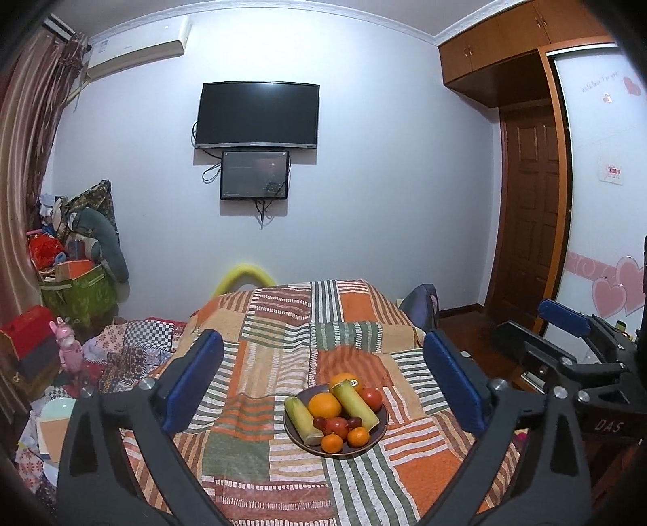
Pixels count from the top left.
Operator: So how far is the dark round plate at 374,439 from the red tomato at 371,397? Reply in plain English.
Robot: The distance of the dark round plate at 374,439 from the red tomato at 371,397 is about 0.09 meters.
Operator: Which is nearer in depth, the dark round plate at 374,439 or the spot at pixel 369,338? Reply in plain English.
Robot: Looking at the dark round plate at 374,439 and the spot at pixel 369,338, what sits nearer the lens is the dark round plate at 374,439.
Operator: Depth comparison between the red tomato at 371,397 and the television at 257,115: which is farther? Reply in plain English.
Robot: Checking the red tomato at 371,397 against the television at 257,115, the farther from the camera turns out to be the television.
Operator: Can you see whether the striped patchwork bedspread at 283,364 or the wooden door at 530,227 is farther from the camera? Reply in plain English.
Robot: When the striped patchwork bedspread at 283,364 and the wooden door at 530,227 are compared by camera distance, the farther is the wooden door.
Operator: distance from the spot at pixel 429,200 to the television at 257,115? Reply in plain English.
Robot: Between the spot at pixel 429,200 and the television at 257,115, the distance is 1.32 meters.
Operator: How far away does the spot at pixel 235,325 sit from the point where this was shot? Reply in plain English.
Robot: In this image, the depth of the spot at pixel 235,325 is roughly 0.65 meters.
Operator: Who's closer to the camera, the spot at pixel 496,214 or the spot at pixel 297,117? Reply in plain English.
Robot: Between the spot at pixel 496,214 and the spot at pixel 297,117, the one more in the foreground is the spot at pixel 297,117.
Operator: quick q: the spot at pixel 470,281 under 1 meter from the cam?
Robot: no
